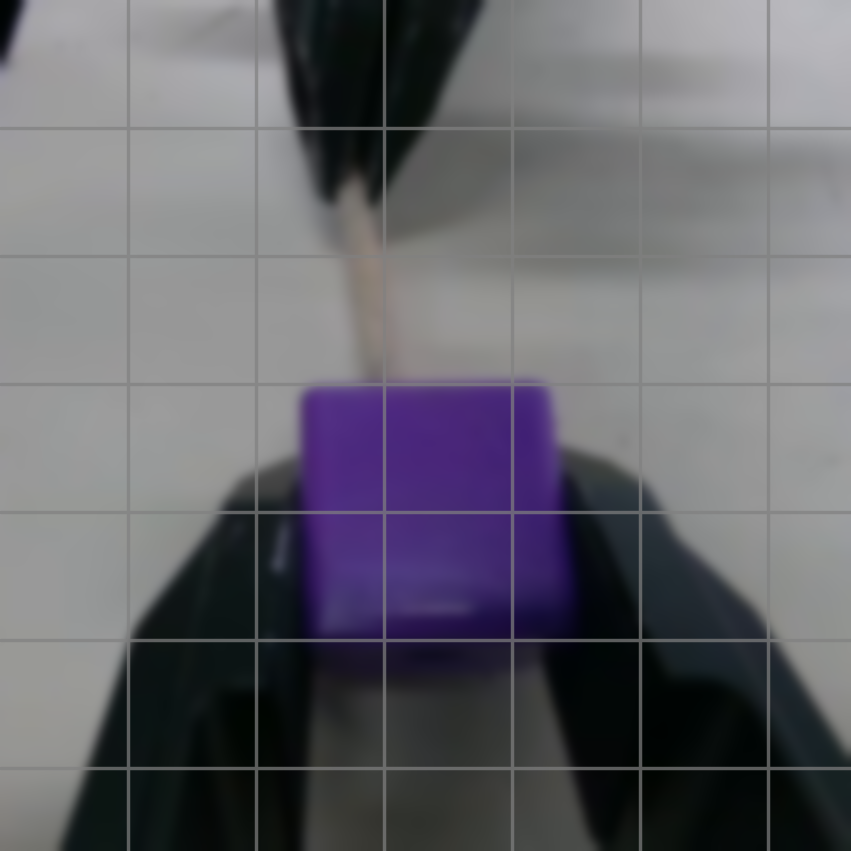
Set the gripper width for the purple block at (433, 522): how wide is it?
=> roughly 2.8 centimeters
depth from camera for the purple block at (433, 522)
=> It's about 7.3 centimeters away.
